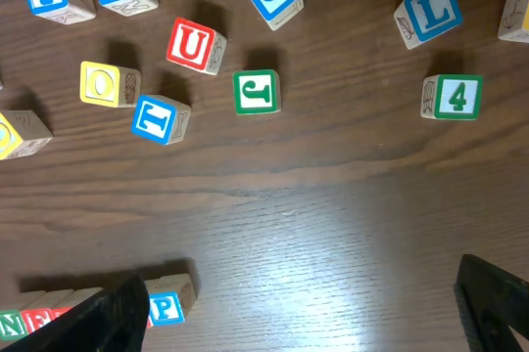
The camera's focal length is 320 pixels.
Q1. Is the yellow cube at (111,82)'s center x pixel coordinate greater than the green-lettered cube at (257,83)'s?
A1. no

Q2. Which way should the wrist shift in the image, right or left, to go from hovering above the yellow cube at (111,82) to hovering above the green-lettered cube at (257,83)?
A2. right

